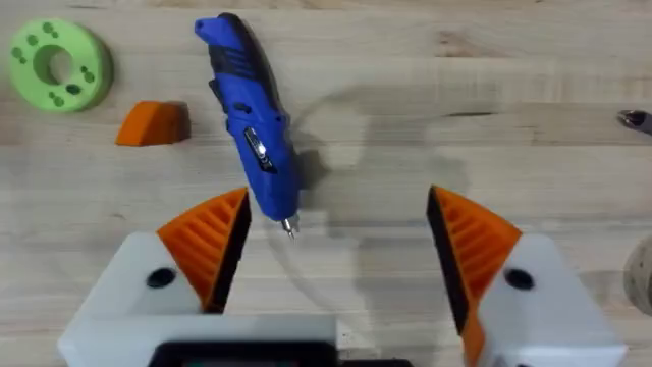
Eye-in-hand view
Less than 87 centimeters from the camera: is that where the green disc seen at (59, 64) is? Reply YES or NO. -> YES
Less than 50 centimeters from the camera: is that where the screwdriver seen at (253, 128) is? Reply YES or NO. -> YES
Less than 30 centimeters from the camera: is that where the table seen at (489, 83) is? Reply YES or NO. -> NO
Less than 84 centimeters from the camera: is that where the surface at (309, 44) is? Reply YES or NO. -> YES
